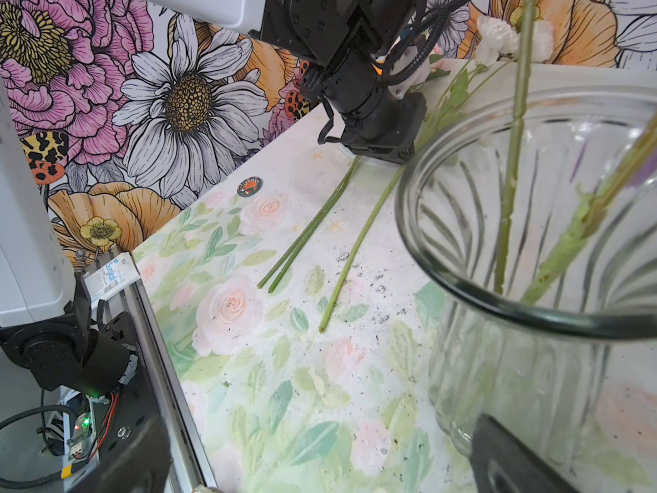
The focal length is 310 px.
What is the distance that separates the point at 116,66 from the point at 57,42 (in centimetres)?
7.4

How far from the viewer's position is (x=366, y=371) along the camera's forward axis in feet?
0.975

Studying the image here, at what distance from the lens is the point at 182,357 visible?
380 millimetres

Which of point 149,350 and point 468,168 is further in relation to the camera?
point 149,350

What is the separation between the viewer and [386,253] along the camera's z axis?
1.242 feet

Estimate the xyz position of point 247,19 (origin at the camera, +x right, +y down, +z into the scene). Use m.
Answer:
(-0.065, -0.169, 0.249)

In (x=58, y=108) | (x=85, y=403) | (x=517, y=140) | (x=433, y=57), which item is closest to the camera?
(x=517, y=140)

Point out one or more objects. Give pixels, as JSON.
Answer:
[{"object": "clear glass vase", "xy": [507, 383]}]

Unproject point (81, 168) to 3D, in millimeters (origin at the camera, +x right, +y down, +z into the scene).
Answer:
(-438, -129, 532)

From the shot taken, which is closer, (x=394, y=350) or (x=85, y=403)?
(x=394, y=350)

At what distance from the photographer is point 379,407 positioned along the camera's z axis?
27.3cm

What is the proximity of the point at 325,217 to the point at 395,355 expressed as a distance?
0.729ft

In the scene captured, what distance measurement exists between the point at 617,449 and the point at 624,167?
0.689 feet

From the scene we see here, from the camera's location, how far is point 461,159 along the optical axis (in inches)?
5.16

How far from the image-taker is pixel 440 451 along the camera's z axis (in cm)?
23.9

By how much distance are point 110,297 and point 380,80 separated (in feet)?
1.705

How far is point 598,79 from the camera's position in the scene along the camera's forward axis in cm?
45.7

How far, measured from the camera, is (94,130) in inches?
20.61
